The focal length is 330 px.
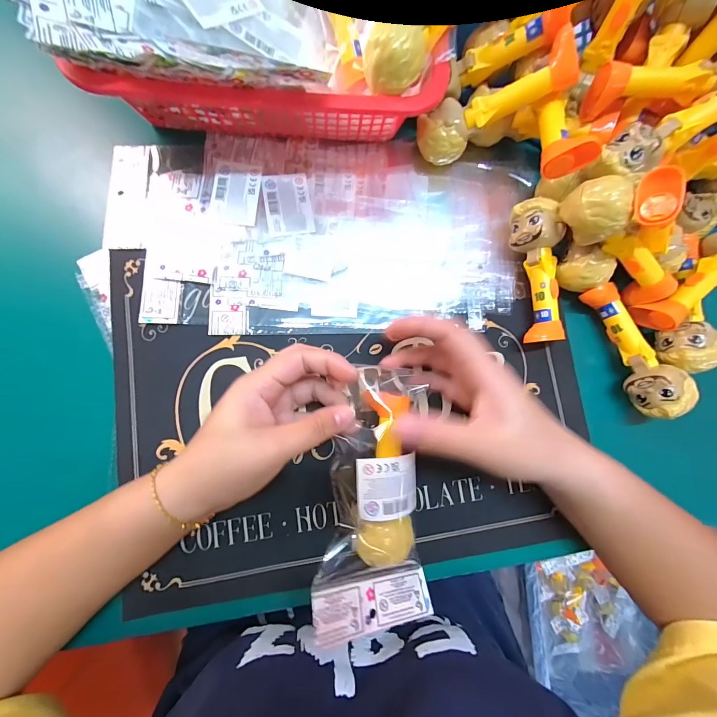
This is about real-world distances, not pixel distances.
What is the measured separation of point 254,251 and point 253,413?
149 millimetres

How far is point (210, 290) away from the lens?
10.93 inches

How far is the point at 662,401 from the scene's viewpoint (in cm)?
26.7

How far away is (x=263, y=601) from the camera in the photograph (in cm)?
25.8

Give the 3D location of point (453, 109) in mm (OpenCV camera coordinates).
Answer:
(79, -210, 276)

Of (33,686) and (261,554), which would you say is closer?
(261,554)

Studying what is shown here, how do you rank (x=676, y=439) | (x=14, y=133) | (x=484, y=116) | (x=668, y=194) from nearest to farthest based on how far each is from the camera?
1. (x=668, y=194)
2. (x=484, y=116)
3. (x=676, y=439)
4. (x=14, y=133)

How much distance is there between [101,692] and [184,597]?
0.928ft

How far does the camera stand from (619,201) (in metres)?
0.231

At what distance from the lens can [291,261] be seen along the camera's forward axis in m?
0.284

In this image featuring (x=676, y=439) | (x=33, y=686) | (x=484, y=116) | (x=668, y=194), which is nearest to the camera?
(x=668, y=194)

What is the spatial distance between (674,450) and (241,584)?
2.786ft

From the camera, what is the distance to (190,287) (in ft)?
0.907

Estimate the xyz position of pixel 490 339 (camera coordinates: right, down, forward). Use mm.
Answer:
(119, -17, 294)

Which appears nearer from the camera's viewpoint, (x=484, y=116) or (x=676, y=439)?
(x=484, y=116)

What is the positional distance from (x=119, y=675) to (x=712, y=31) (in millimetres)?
857

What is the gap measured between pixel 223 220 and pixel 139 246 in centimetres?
7.2

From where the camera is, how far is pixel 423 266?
0.296 meters

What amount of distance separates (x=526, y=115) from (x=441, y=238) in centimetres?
12.6

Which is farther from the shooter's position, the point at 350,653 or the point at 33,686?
the point at 33,686

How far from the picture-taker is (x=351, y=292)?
0.287 meters

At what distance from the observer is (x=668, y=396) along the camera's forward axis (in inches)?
10.37

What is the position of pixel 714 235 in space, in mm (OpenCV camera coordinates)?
(316, -109, 292)
